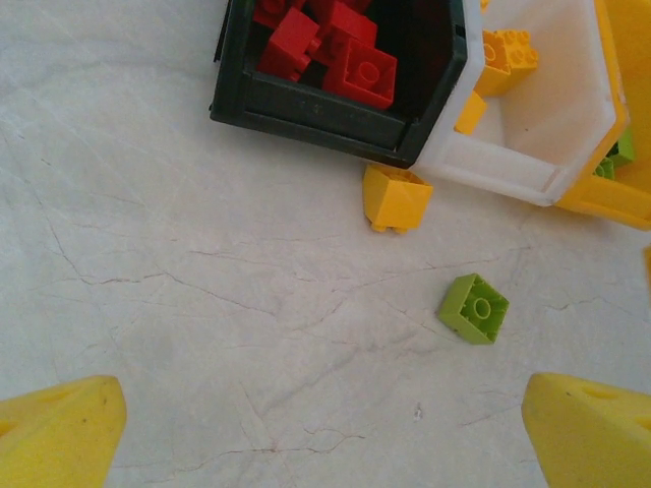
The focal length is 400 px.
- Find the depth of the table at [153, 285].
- ~7.6 inches
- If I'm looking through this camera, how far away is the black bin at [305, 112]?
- ~8.2 inches
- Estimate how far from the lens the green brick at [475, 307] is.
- ~9.6 inches
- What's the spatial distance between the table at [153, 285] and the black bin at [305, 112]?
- ~4.6 inches
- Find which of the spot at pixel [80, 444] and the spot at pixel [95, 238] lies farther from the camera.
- the spot at pixel [95, 238]
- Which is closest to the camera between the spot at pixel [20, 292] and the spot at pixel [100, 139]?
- the spot at pixel [20, 292]
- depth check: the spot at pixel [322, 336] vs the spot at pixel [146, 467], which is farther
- the spot at pixel [322, 336]
